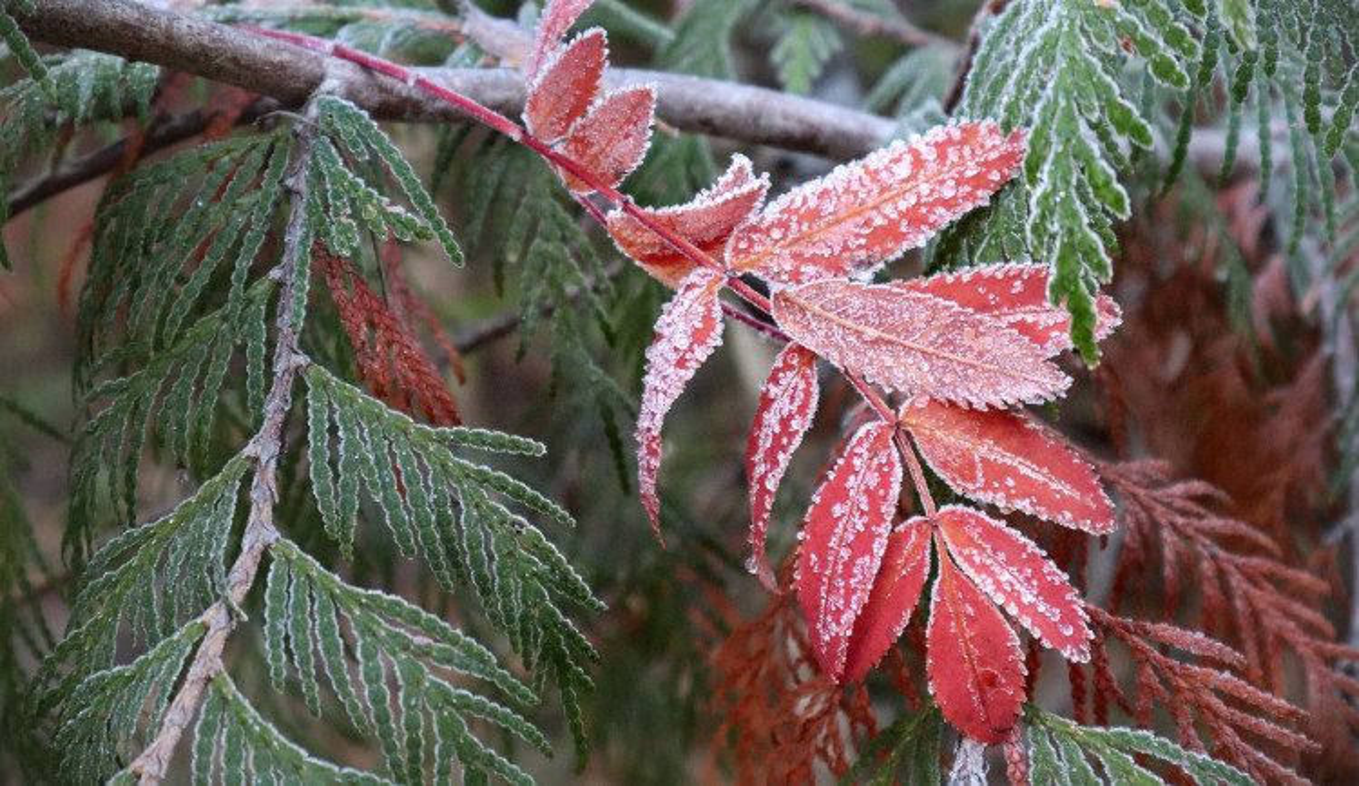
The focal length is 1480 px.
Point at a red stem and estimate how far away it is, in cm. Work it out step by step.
Pixel: (595, 210)
Edge pixels: (247, 26), (932, 498)
Size in pixels = √((932 - 247)² + (498 - 26)²) = 832 px
Real size ≈ 13.1 cm
Distance = focal length · real size / size in pixels = 1480 · 13.1 / 832 = 23.3 cm
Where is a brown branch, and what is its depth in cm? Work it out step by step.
Pixel: (261, 488)
Edge pixels: (158, 781), (310, 124)
Size in pixels = √((310 - 158)² + (781 - 124)²) = 674 px
Real size ≈ 9.6 cm
Distance = focal length · real size / size in pixels = 1480 · 9.6 / 674 = 21.1 cm
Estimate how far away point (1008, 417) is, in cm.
21.5
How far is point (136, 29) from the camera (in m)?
0.226
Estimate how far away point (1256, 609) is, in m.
0.256
